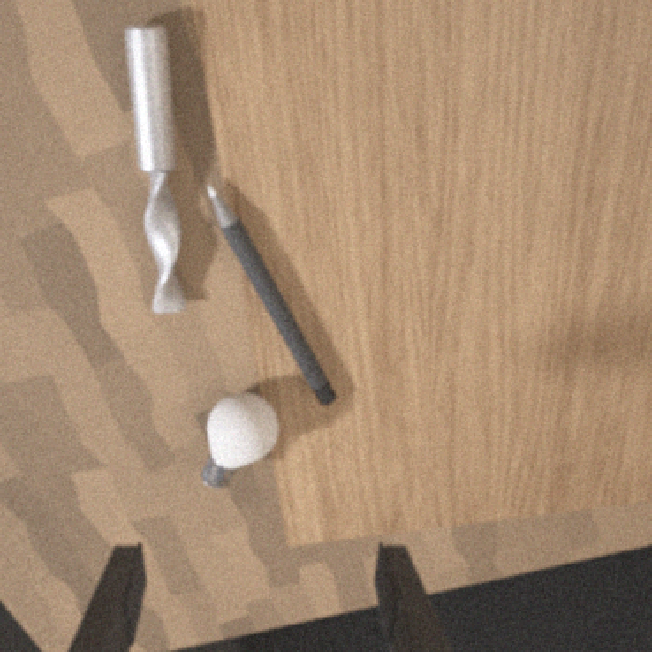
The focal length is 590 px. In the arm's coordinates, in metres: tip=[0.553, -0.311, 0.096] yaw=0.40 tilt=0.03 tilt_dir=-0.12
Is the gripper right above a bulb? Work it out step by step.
Bulb: pixel (237, 437)
Going straight down, the gripper lands at: (256, 423)
Gap right in the picture ≈ -0.007 m
Gap up in the picture ≈ -0.004 m
Picture right, in the arm's axes = (cos(yaw), sin(yaw)) = (cos(0.40), sin(0.40)) = (0.921, 0.389)
Picture up, in the arm's axes = (-sin(yaw), cos(yaw)) = (-0.389, 0.921)
Move = gap right × picture right + gap up × picture up = -0.007 × (0.921, 0.389) + (-0.004) × (-0.389, 0.921) = (-0.005, -0.006) m
Goal = tip + move = (0.553, -0.311) + (-0.005, -0.006) = (0.548, -0.317) m
Distance to move = √((-0.005)² + (-0.006)²) = 0.008 m
Lined up (within 0.02 m)? 0.008 < 0.02, so yes
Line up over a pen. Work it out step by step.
Pen: pixel (272, 301)
Going straight down, the gripper lands at: (256, 423)
Gap right in the picture ≈ 0.005 m
Gap up in the picture ≈ 0.040 m
Picture right, in the arm's axes = (cos(yaw), sin(yaw)) = (cos(0.40), sin(0.40)) = (0.921, 0.389)
Picture up, in the arm's axes = (-sin(yaw), cos(yaw)) = (-0.389, 0.921)
Move = gap right × picture right + gap up × picture up = 0.005 × (0.921, 0.389) + 0.040 × (-0.389, 0.921) = (-0.011, 0.039) m
Goal = tip + move = (0.553, -0.311) + (-0.011, 0.039) = (0.542, -0.272) m
Distance to move = √((-0.011)² + 0.039²) = 0.041 m
Lined up before the move (within 0.02 m)? 0.041 ≥ 0.02, so no
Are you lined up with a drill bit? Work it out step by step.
Drill bit: pixel (156, 152)
Going straight down, the gripper lands at: (256, 423)
Gap right in the picture ≈ -0.030 m
Gap up in the picture ≈ 0.089 m
Picture right, in the arm's axes = (cos(yaw), sin(yaw)) = (cos(0.40), sin(0.40)) = (0.921, 0.389)
Picture up, in the arm's axes = (-sin(yaw), cos(yaw)) = (-0.389, 0.921)
Move = gap right × picture right + gap up × picture up = -0.030 × (0.921, 0.389) + 0.089 × (-0.389, 0.921) = (-0.062, 0.070) m
Goal = tip + move = (0.553, -0.311) + (-0.062, 0.070) = (0.491, -0.241) m
Distance to move = √((-0.062)² + 0.070²) = 0.094 m
Lined up (within 0.02 m)? 0.094 ≥ 0.02, so no
